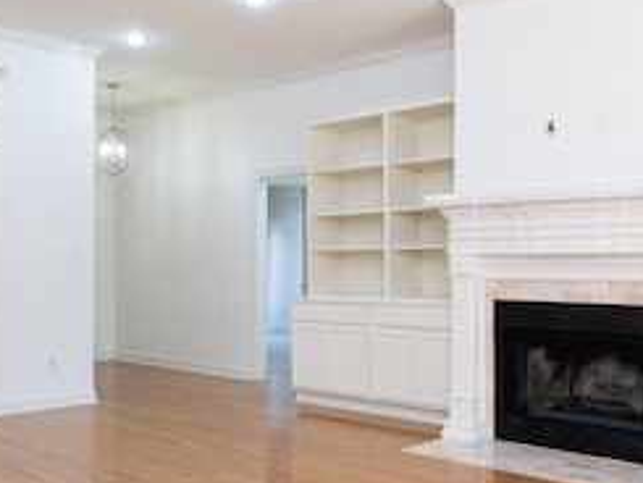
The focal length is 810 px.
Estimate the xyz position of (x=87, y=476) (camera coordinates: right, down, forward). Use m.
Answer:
(-1.30, 1.33, 4.79)

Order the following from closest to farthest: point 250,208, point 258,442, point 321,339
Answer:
1. point 258,442
2. point 321,339
3. point 250,208

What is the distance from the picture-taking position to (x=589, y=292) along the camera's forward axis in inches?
192

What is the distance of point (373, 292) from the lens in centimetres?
713

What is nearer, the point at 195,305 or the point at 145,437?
the point at 145,437

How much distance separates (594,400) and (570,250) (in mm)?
1019

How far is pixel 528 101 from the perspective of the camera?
16.8 ft

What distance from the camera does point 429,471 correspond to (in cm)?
472

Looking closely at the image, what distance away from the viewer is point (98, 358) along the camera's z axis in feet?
33.6

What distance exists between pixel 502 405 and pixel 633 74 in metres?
2.30

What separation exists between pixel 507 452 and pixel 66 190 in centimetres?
430

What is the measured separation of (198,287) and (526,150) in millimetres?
4866

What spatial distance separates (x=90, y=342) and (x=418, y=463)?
350 cm

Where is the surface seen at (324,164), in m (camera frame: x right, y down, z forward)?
(0.05, -0.68, 7.15)

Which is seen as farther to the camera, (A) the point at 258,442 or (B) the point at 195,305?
(B) the point at 195,305

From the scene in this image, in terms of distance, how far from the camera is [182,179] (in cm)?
933

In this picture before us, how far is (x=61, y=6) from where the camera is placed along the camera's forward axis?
19.8 feet

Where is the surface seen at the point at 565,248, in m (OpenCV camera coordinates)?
(1.53, 0.04, 4.93)

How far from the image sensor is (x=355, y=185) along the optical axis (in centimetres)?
727

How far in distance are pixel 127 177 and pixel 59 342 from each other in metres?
3.56

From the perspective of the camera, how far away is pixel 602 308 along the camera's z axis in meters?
4.84

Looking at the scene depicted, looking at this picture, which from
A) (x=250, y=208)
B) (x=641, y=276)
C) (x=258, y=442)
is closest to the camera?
(x=641, y=276)

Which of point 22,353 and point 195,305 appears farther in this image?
point 195,305
